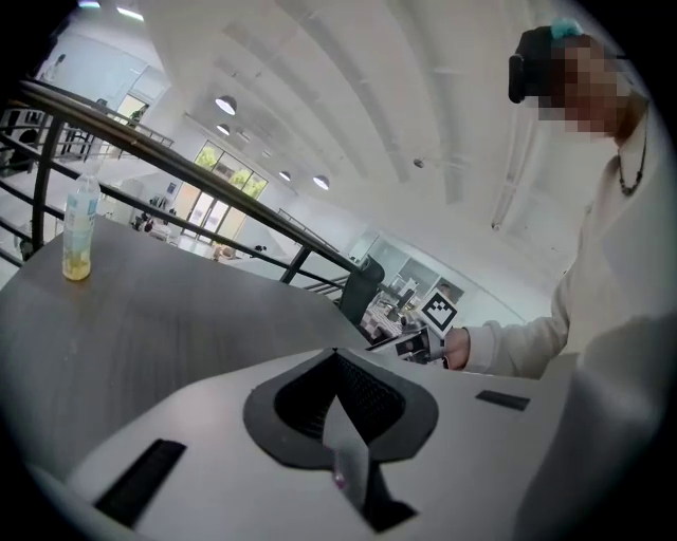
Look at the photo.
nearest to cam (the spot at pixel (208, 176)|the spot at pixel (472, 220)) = spot at pixel (208, 176)
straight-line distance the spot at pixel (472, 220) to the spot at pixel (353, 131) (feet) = 11.7
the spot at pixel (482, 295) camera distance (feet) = 8.1
